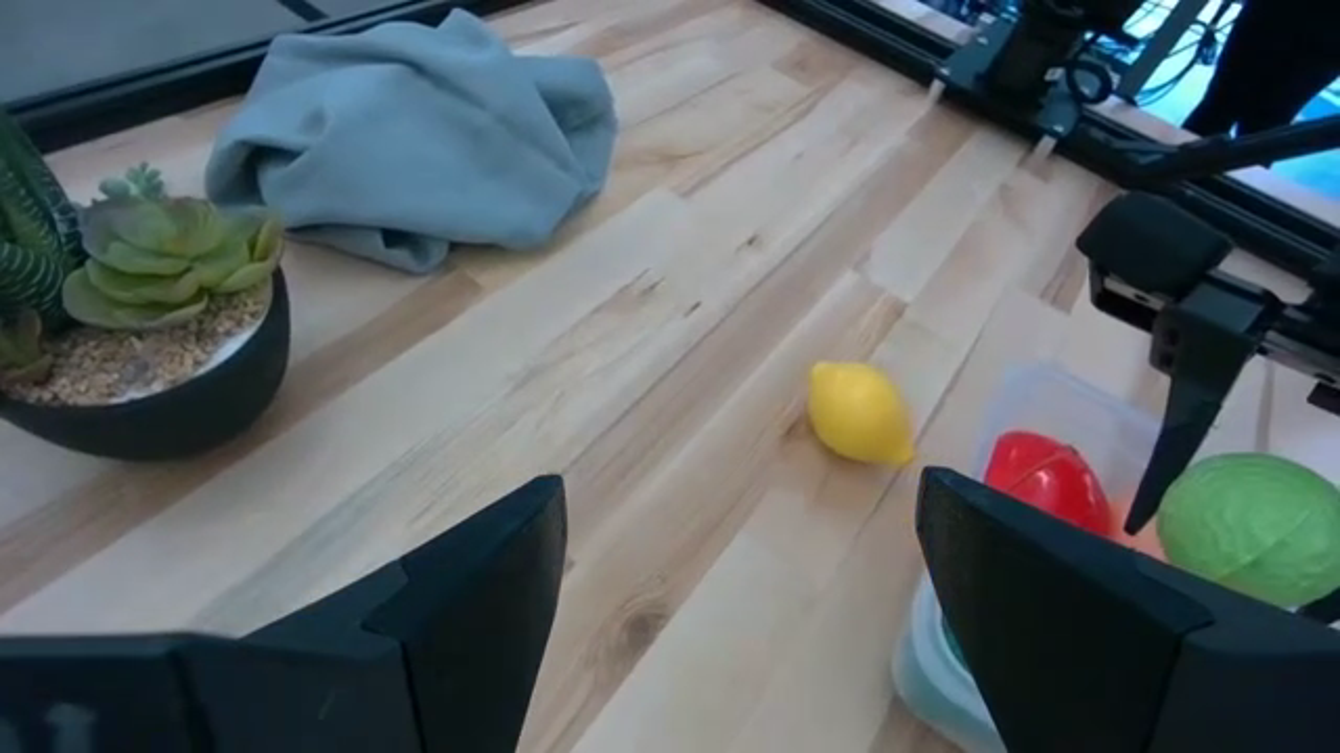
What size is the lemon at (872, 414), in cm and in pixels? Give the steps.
Physical size ≈ 4.9 cm
Edge pixels: (807, 414), (911, 414)
Size in the image = 911 - 807 = 104 px
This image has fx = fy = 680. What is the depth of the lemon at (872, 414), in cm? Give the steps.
Depth = focal length × physical size / size in the image = 680 × 4.9 / 104 = 32.0 cm
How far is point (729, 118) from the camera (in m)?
0.523
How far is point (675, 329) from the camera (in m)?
0.371
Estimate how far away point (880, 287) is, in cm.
43.1
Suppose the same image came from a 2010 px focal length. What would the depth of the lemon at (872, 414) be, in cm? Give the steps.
Depth = focal length × physical size / size in the image = 2010 × 4.9 / 104 = 94.7 cm
